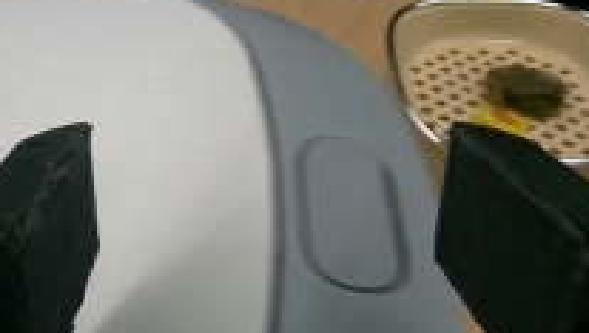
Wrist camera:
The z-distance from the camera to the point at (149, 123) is 14.6 centimeters.
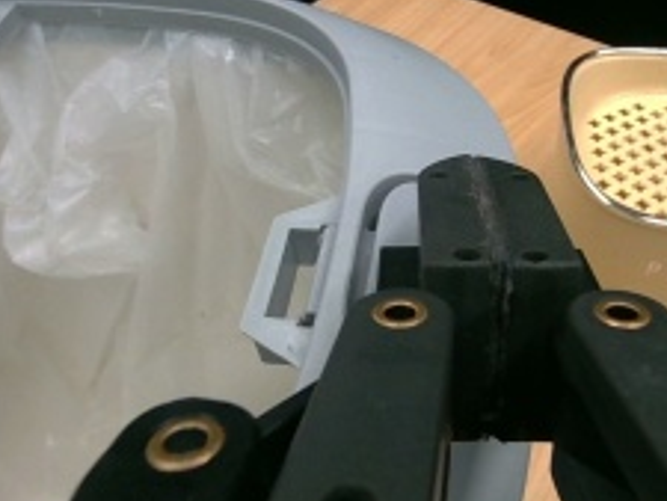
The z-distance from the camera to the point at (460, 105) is 14.0 centimeters.
